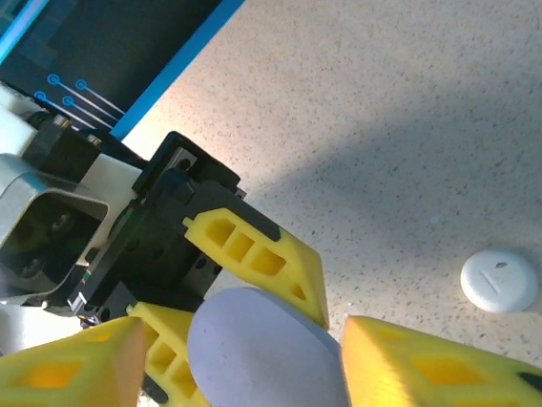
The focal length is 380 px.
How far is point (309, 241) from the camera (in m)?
0.399
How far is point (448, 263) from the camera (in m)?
0.321
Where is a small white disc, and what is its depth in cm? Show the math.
Location: (499, 280)
Edges: (496, 248), (501, 312)
Span in pixels = √((501 - 496)² + (312 - 248)²) = 64 px
Physical span ≈ 4.8 cm
Distance from the camera = focal length × physical span / span in pixels = 380 × 4.8 / 64 = 28.5 cm
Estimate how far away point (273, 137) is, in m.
0.475
